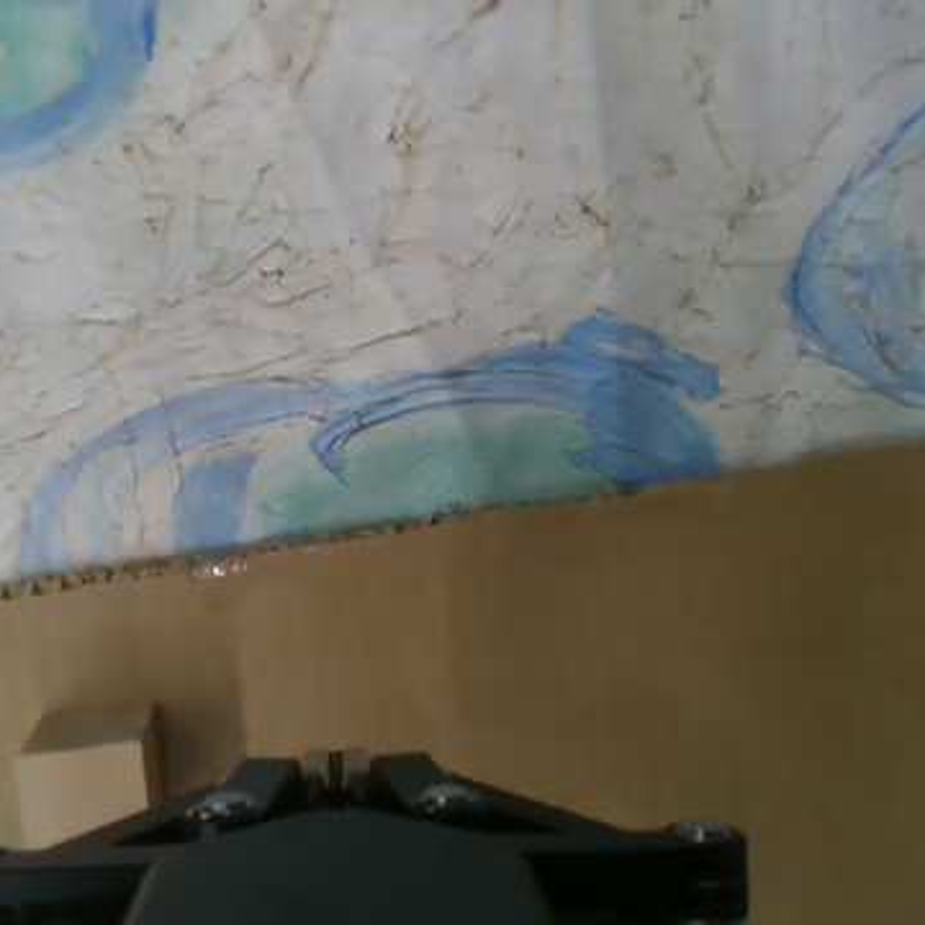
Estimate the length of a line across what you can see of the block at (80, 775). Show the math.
Physical span ≈ 3.3 cm
Opposite edges: (19, 781), (157, 768)
Apparent span = √((157 − 19)² + (781 − 768)²) = 139 px
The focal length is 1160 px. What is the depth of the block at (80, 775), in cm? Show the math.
Distance from the camera = focal length × physical span ÷ apparent span = 1160 × 3.3 ÷ 139 = 27.5 cm
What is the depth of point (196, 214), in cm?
30.0
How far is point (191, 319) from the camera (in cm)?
30.3
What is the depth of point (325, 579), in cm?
31.0
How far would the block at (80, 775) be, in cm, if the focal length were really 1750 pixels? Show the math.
Distance from the camera = focal length × physical span ÷ apparent span = 1750 × 3.3 ÷ 139 = 41.5 cm
